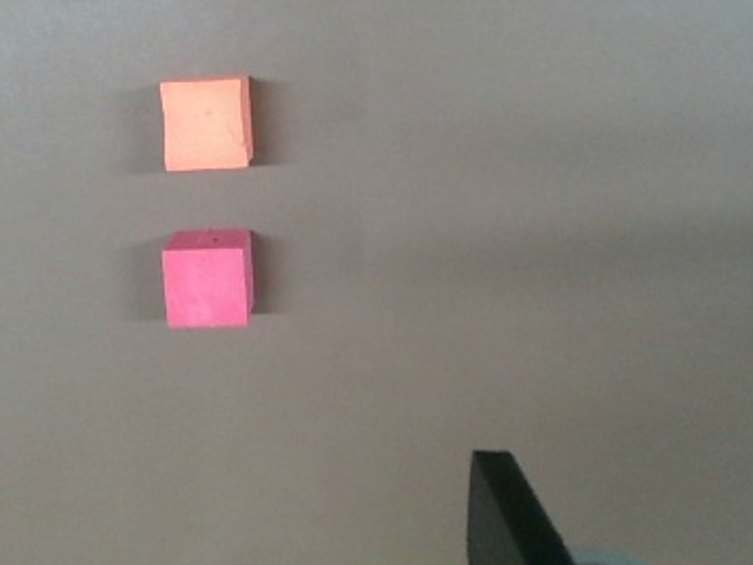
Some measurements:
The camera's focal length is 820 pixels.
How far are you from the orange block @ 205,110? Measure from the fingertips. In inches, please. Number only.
16.8
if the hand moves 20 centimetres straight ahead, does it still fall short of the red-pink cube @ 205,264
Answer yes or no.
yes
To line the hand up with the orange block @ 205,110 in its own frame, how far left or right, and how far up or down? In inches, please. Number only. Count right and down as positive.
[-1.7, -3.2]
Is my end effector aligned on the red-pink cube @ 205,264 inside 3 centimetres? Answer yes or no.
no
